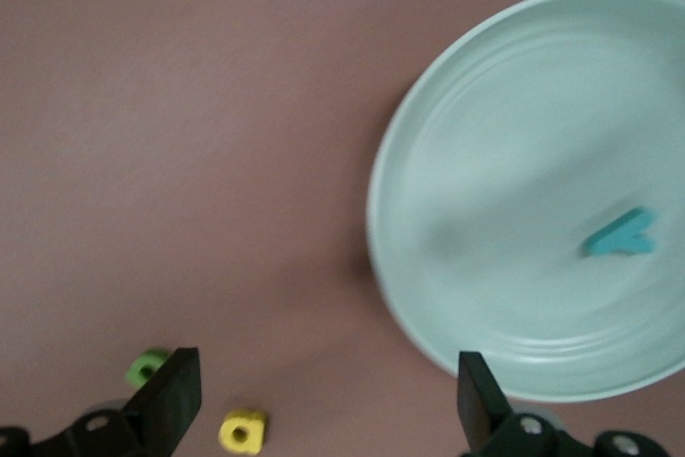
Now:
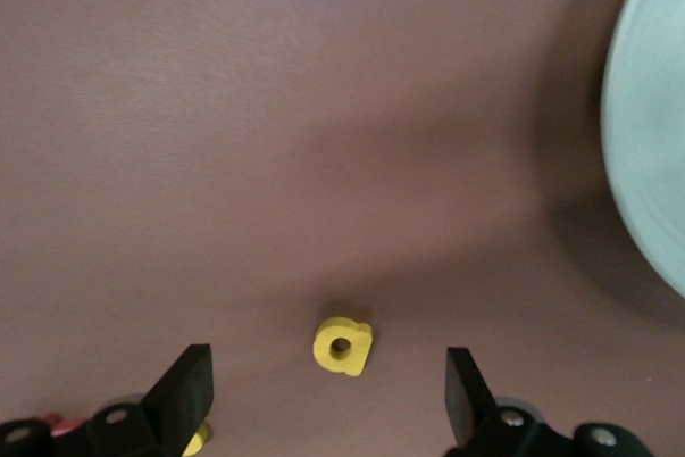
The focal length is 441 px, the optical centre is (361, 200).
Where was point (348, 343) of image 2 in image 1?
[246, 430]
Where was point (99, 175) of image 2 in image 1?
[38, 329]
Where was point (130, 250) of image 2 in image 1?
[70, 380]
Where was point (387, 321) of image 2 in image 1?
[274, 409]
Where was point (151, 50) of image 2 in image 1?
[60, 238]
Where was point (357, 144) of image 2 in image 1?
[223, 286]
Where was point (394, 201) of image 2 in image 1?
[259, 323]
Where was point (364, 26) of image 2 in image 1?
[210, 204]
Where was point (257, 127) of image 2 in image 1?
[147, 283]
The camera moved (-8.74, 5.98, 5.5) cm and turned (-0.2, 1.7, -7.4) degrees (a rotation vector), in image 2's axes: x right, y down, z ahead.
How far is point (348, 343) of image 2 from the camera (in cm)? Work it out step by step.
Same point in image 1: (246, 430)
Lens distortion: small
With the camera's turn undone = (246, 430) rotated by (0.2, -1.7, 7.4) degrees = (203, 412)
Disparity in x = 203 − 348 = -145 px
Pixels from centre = 203 − 361 = -158 px
Depth = (focal length × move right − pixels from centre × move ahead) / disparity = (441 × (-8.74) − (-158) × 5.5) / (-145) = (-3854.34 − (-869)) / (-145) = -2985.34 / (-145) = 20.6 cm
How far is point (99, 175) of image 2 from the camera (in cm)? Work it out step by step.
Same point in image 1: (38, 329)
Lens distortion: small
With the camera's turn undone = (38, 329) rotated by (0.2, -1.7, 7.4) degrees = (3, 286)
Disparity in y = 286 − 175 = 111 px
Pixels from centre = 286 − 200 = 86 px
Depth = (focal length × move down − pixels from centre × move ahead) / disparity = (441 × 5.98 − 86 × 5.5) / 111 = (2637.18 − 473) / 111 = 2164.18 / 111 = 19.5 cm
